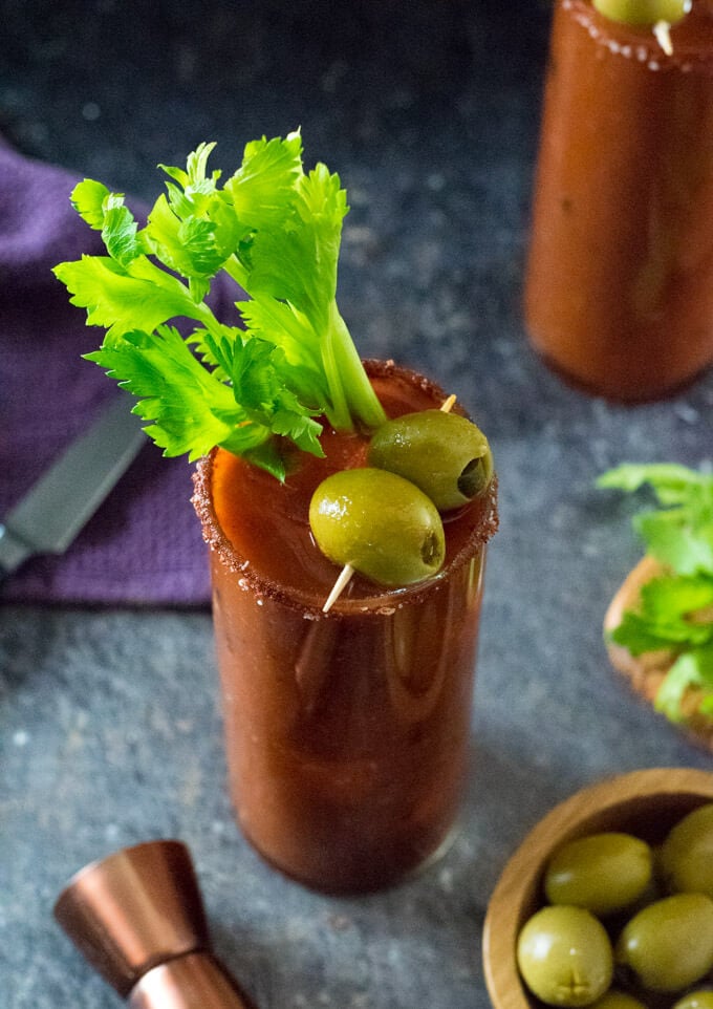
- What width must the gripper clear to close on the cocktail pick at column 349, row 569? In millimeters, please.
- It measures about 2mm.
- What width must the gripper clear to close on the green olive at column 377, row 526? In millimeters, please.
- It measures about 22mm.
- What width must the gripper clear to close on the red tomato juice drink at column 341, row 672? In millimeters, please.
- It measures about 61mm.
- What width must the gripper clear to close on the seasoned salt rim at column 342, row 603? In millimeters, please.
- It measures about 64mm.
- What width must the gripper clear to close on the celery bunch garnish at column 275, row 321? In millimeters, please.
- It measures about 70mm.
- If you measured the green olive at column 377, row 526 with a tape, what would you get along its longest side? In millimeters, please.
- It's 32mm long.
- depth of the cocktail pick at column 349, row 569
In millimeters, please.
- Looks like 467mm.
